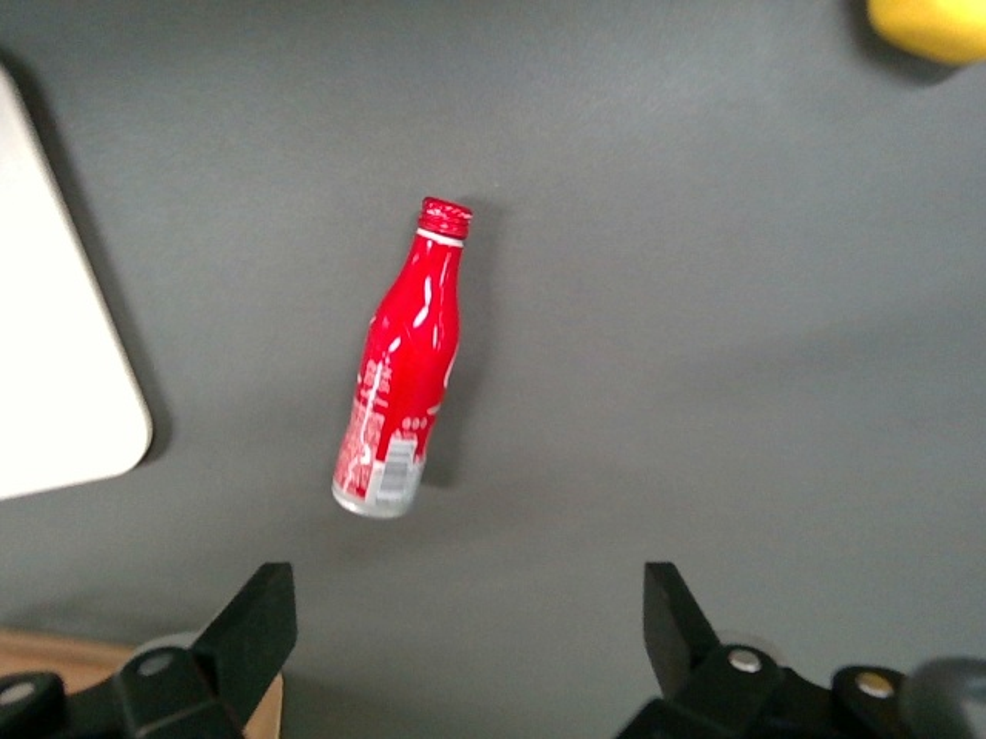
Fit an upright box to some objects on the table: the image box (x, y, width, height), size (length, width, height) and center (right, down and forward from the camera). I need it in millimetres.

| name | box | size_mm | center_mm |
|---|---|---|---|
| red bottle | [333, 197, 138, 320] | [182, 49, 45] | [-49, -6, 349] |

